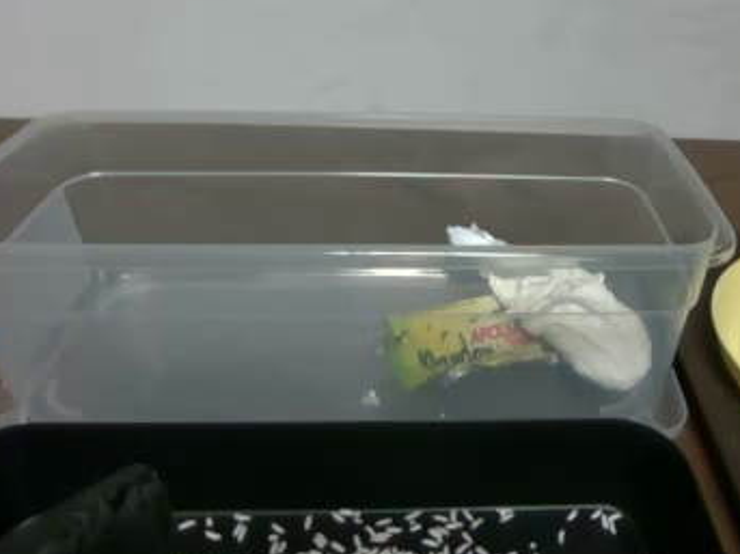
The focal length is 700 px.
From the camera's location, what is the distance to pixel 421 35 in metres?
0.55

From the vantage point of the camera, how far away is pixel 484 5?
533 millimetres

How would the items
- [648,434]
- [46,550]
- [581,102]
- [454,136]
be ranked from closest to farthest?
[46,550]
[648,434]
[454,136]
[581,102]

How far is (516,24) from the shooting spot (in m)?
0.54

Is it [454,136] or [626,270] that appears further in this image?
[454,136]

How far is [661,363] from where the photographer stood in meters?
0.29

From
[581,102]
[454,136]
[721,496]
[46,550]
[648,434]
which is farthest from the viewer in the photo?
[581,102]

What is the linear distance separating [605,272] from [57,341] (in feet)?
0.72

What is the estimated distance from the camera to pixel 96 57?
59.2 centimetres

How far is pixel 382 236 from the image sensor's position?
394mm

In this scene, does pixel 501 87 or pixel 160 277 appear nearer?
pixel 160 277

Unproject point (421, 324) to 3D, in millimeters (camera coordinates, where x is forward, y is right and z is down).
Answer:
(281, 21, 19)

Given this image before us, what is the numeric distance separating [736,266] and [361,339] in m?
0.24

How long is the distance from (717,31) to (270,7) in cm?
35.5

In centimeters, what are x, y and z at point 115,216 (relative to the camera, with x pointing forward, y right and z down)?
(39.4, -13.4, -3.3)

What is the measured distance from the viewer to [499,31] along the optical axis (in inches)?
21.35

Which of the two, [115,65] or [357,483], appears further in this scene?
[115,65]

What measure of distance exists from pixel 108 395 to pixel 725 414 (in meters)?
0.28

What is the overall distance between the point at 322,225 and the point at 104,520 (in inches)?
12.31

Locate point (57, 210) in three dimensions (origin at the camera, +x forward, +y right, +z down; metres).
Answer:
(0.361, -0.149, -0.033)

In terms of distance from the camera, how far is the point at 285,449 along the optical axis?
271mm

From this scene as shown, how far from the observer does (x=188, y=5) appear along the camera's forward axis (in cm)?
56.1
